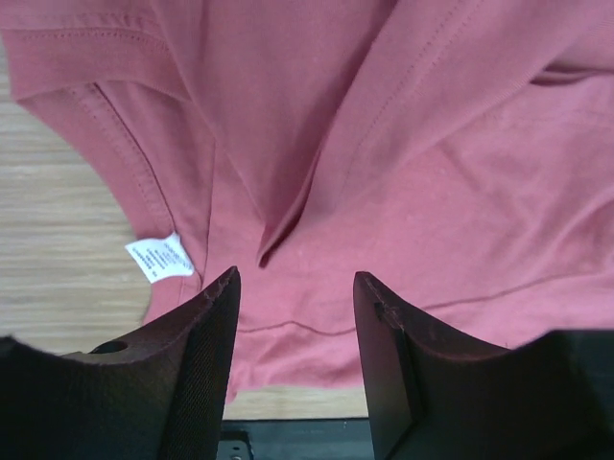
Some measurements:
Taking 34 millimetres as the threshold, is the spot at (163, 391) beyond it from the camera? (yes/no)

yes

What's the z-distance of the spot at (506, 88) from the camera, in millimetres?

Close to 151 millimetres.

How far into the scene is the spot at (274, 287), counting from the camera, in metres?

Looks like 0.219 metres.

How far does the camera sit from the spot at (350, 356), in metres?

Depth: 0.262 metres.

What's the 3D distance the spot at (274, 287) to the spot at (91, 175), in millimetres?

My estimate is 110 millimetres.

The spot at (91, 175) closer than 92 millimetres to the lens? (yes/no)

no

